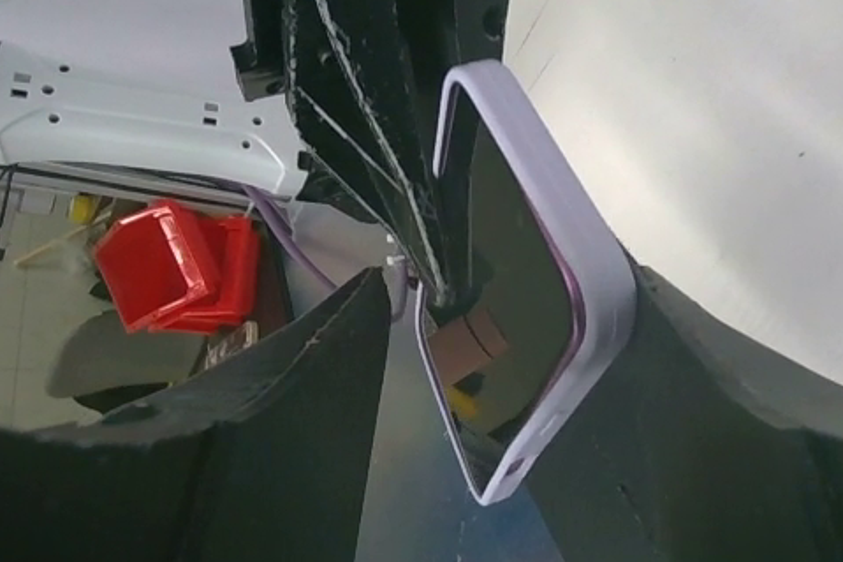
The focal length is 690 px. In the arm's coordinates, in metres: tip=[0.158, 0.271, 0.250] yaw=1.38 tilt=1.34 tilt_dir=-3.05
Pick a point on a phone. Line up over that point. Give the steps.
Phone: at (548, 321)
Going straight down, the gripper lands at: (524, 282)
Offset right in the image: about 0.006 m
Offset up in the image: about -0.010 m
Image right, in the arm's axes = (cos(yaw), sin(yaw)) = (cos(1.38), sin(1.38)) = (0.190, 0.982)
Image up, in the arm's axes = (-sin(yaw), cos(yaw)) = (-0.982, 0.190)
Move = offset right * image right + offset up * image up = 0.006 * (0.190, 0.982) + (-0.010) * (-0.982, 0.190) = (0.011, 0.004) m
Target = tip + move = (0.158, 0.271) + (0.011, 0.004) = (0.169, 0.275) m
Length of the move = sqrt(0.011^2 + 0.004^2) = 0.012 m
Already lined up (within 0.02 m)? 0.012 < 0.02, so yes
